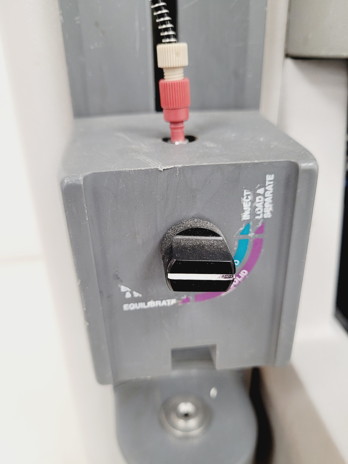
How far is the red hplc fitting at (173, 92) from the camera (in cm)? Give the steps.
Edge pixels: (173, 42), (178, 143)
Real span ≈ 3.3 cm
Span in pixels = √((178 − 173)² + (143 − 42)²) = 101 px
Focal length ≈ 350 px
Depth = focal length × real span ÷ span in pixels = 350 × 3.3 ÷ 101 = 11.4 cm
